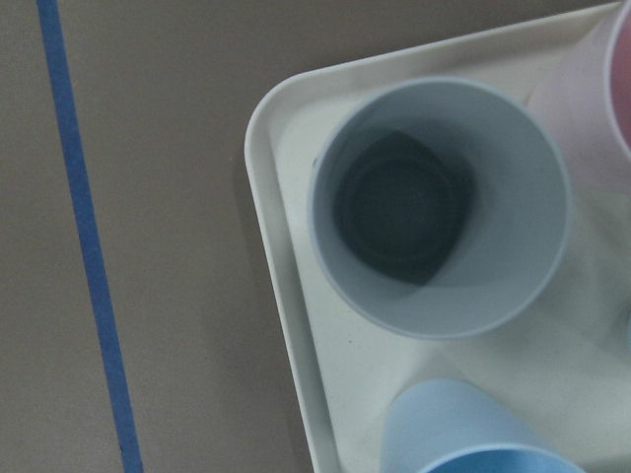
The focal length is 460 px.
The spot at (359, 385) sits 22 cm from the camera.
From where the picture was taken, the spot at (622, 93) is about 20 cm away.
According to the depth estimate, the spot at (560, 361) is 22 cm from the camera.
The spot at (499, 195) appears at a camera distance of 17 cm.
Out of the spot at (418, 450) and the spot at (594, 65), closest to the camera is the spot at (594, 65).
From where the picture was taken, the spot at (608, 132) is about 13 cm away.
